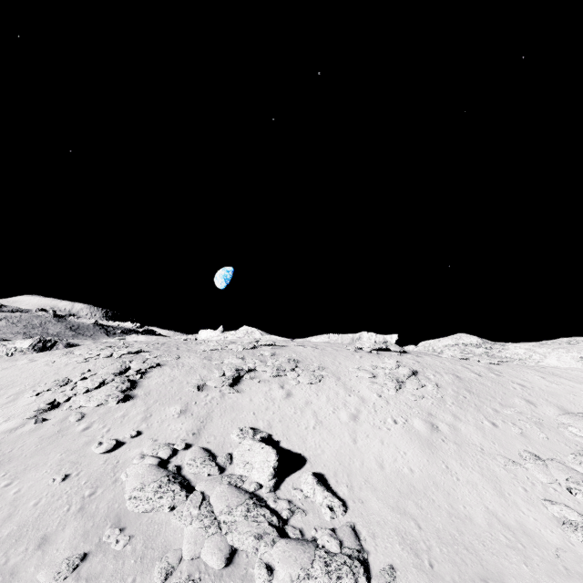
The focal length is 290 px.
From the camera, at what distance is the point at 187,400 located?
60.1ft

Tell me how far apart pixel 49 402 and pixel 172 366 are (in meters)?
8.04

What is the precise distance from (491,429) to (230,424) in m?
15.1

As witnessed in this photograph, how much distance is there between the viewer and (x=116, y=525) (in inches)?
401

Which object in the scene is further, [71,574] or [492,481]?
[492,481]

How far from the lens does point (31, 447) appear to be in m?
13.8

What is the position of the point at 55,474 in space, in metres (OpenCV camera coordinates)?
(-9.95, 7.69, 12.27)

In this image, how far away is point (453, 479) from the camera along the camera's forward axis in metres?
13.5

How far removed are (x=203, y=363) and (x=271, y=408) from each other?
9.06 m

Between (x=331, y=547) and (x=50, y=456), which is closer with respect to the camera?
(x=331, y=547)

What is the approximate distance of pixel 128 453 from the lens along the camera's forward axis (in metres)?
13.7

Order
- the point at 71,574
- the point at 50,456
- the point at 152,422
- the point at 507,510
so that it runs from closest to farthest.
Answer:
the point at 71,574, the point at 507,510, the point at 50,456, the point at 152,422

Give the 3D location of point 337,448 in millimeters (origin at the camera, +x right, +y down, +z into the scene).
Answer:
(2380, 8128, 15078)

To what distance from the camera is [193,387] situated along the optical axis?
64.1ft

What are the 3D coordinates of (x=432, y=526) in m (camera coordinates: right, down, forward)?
(5.34, 8.94, 11.06)

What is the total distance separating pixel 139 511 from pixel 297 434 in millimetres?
7923

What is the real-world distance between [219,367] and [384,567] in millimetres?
17316

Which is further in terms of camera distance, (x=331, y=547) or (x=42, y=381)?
(x=42, y=381)

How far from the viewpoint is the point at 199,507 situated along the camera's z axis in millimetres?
10781

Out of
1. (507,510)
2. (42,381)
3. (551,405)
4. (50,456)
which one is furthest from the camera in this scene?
(42,381)

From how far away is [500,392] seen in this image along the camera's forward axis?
70.0 ft

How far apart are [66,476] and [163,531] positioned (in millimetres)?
5421

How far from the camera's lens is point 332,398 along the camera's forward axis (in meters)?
19.7
